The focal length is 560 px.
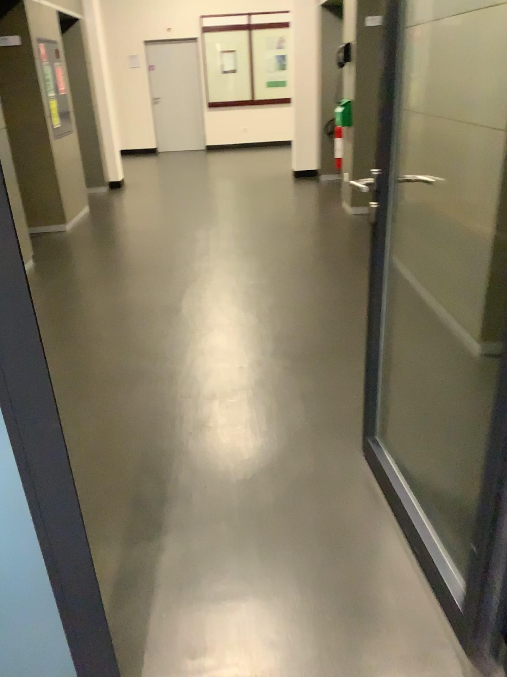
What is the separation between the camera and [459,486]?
6.62 ft

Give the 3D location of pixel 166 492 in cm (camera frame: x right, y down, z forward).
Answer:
(-32, 59, 206)

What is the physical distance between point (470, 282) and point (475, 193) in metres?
0.46

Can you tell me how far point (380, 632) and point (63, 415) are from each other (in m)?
1.70

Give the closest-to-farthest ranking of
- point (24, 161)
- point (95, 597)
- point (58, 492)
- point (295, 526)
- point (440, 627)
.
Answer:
point (58, 492) < point (95, 597) < point (440, 627) < point (295, 526) < point (24, 161)

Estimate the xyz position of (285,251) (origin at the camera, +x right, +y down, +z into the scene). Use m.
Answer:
(0.28, -0.68, 4.77)

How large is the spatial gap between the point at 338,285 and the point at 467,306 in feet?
3.77

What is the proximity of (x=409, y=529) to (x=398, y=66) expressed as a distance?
138 centimetres

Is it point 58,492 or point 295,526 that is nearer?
point 58,492

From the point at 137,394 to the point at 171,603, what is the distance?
1254 millimetres

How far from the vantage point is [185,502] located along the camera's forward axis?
6.59 ft

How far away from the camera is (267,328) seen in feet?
11.0

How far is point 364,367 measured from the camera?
201 centimetres

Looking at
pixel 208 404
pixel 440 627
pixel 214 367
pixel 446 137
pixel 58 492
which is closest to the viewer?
pixel 58 492

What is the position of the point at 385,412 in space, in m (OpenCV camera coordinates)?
(0.50, 0.31, 2.12)

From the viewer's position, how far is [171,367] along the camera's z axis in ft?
9.73

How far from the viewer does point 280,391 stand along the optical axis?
2.69m

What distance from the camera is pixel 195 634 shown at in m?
1.52

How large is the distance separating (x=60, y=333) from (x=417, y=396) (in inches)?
84.6

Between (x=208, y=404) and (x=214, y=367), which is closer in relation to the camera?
(x=208, y=404)

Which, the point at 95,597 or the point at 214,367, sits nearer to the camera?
the point at 95,597

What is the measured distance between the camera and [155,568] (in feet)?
5.70

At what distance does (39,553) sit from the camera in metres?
1.10
